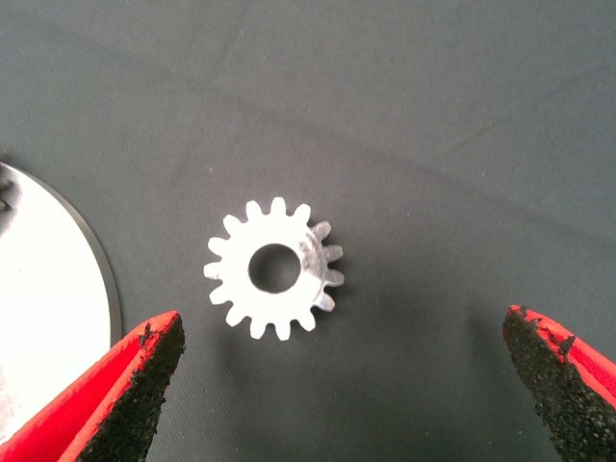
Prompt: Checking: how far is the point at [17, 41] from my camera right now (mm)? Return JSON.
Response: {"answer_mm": 143}

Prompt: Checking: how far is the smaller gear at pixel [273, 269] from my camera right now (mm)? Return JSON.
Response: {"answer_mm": 136}

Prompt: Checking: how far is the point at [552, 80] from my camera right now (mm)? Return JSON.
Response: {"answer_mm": 140}

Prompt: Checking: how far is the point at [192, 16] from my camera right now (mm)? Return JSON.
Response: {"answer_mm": 144}

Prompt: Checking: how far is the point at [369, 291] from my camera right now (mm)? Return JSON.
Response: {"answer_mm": 137}

